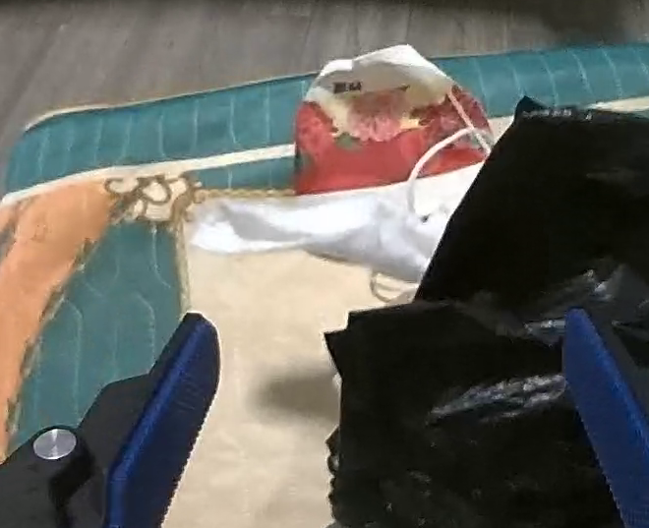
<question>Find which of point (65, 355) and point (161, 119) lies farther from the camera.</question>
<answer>Point (161, 119).</answer>
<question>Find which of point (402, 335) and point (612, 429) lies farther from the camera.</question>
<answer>Point (402, 335).</answer>
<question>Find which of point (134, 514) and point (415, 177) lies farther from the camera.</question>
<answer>Point (415, 177).</answer>
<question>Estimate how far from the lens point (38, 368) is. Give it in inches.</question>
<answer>10.2 inches.</answer>
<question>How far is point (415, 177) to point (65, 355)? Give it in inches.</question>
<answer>7.0 inches.</answer>
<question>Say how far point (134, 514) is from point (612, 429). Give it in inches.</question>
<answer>2.7 inches.</answer>
